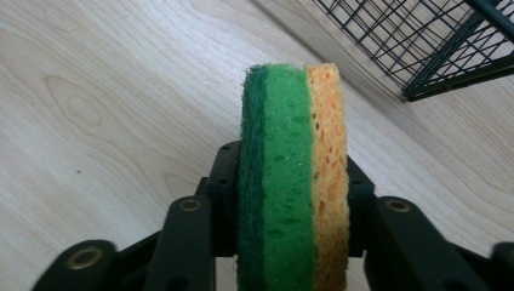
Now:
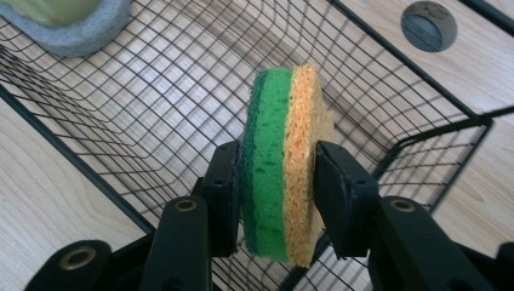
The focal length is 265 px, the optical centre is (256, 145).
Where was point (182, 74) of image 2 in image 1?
out of view
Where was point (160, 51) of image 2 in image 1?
out of view
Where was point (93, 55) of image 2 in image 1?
out of view
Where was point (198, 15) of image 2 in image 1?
out of view
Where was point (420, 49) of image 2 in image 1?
out of view
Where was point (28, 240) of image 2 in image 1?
[127, 40]
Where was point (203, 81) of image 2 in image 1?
out of view
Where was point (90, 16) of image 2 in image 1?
out of view
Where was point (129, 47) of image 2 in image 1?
out of view
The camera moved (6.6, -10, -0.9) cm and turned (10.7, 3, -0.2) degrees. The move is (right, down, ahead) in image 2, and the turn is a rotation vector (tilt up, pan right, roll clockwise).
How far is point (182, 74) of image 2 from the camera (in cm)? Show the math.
Same point in image 1: out of view, so can't triangulate
Depth ≈ 20.6 cm
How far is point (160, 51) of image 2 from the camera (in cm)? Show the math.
Same point in image 1: out of view, so can't triangulate
Depth ≈ 20.9 cm
